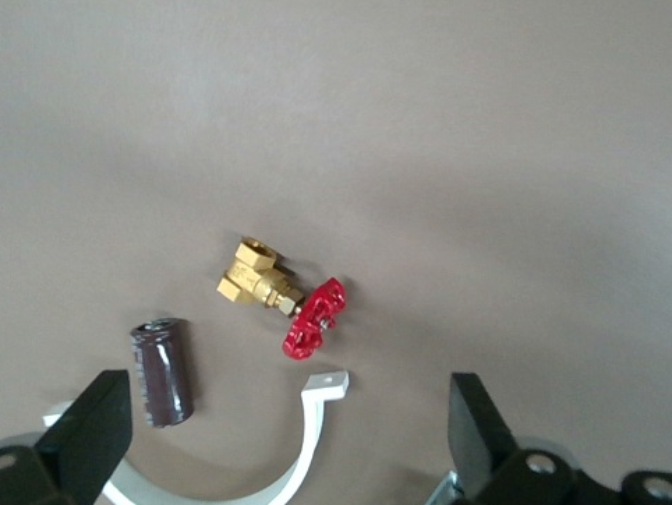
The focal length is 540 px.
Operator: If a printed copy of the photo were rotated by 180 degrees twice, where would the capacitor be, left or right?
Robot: left
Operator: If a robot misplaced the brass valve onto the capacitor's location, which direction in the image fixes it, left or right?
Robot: right
